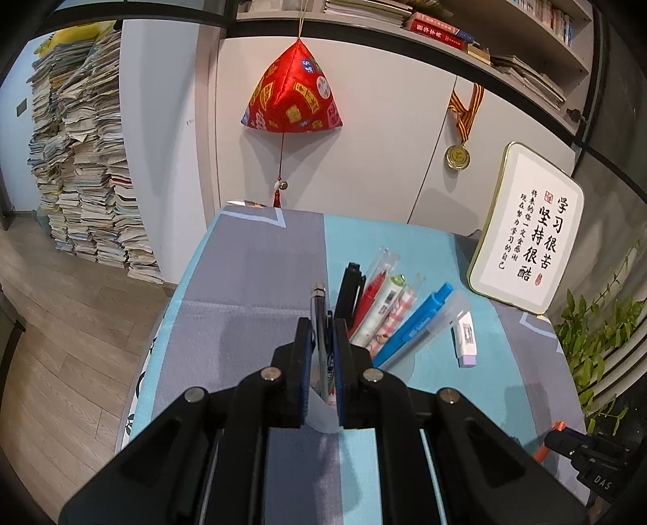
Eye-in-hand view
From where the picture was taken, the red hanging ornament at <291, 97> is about 31.9 cm away.
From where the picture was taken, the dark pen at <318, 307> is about 13.1 cm away.
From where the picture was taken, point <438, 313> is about 12.0 cm away.
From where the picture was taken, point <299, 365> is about 8.3 cm away.
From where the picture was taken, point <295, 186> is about 59.5 cm away.
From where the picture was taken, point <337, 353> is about 9.0 cm away.
